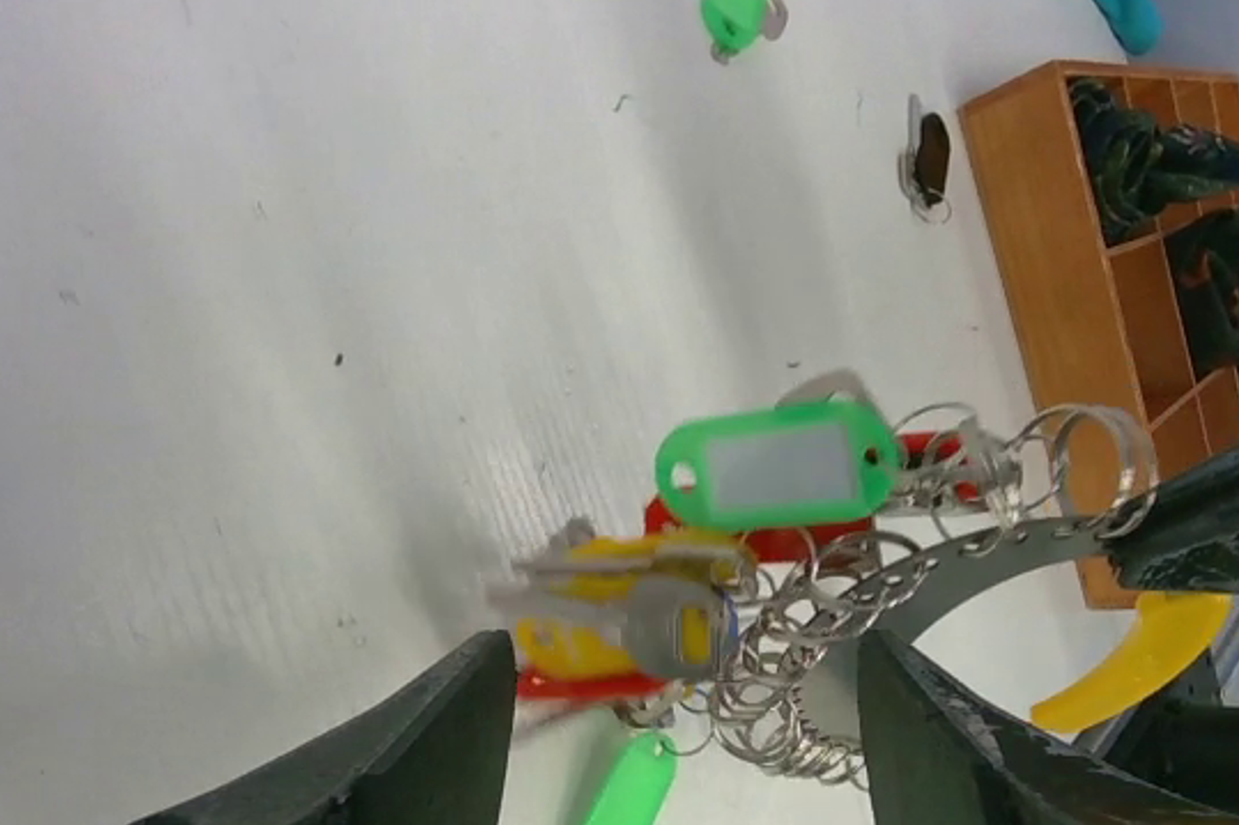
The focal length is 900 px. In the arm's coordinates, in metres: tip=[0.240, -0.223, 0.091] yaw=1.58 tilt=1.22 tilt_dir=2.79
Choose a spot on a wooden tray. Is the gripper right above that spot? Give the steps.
Wooden tray: at (1051, 240)
Where the gripper would land: (438, 668)
Error right in the image: about 0.280 m
Error up in the image: about 0.202 m
Image right, in the arm's axes = (cos(yaw), sin(yaw)) = (cos(1.58), sin(1.58)) = (-0.009, 1.000)
Image up, in the arm's axes = (-sin(yaw), cos(yaw)) = (-1.000, -0.009)
Move = error right * image right + error up * image up = 0.280 * (-0.009, 1.000) + 0.202 * (-1.000, -0.009) = (-0.205, 0.278) m
New position = tip + move = (0.240, -0.223) + (-0.205, 0.278) = (0.035, 0.055) m
Distance to move = sqrt((-0.205)^2 + 0.278^2) = 0.345 m
Lined up (within 0.02 m)? 0.345 >= 0.02, so no
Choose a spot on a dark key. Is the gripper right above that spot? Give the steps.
Dark key: at (934, 157)
Where the gripper would land: (438, 668)
Error right in the image: about 0.221 m
Error up in the image: about 0.230 m
Image right, in the arm's axes = (cos(yaw), sin(yaw)) = (cos(1.58), sin(1.58)) = (-0.009, 1.000)
Image up, in the arm's axes = (-sin(yaw), cos(yaw)) = (-1.000, -0.009)
Move = error right * image right + error up * image up = 0.221 * (-0.009, 1.000) + 0.230 * (-1.000, -0.009) = (-0.232, 0.219) m
New position = tip + move = (0.240, -0.223) + (-0.232, 0.219) = (0.008, -0.004) m
Distance to move = sqrt((-0.232)^2 + 0.219^2) = 0.319 m
Lined up (within 0.02 m)? 0.319 >= 0.02, so no
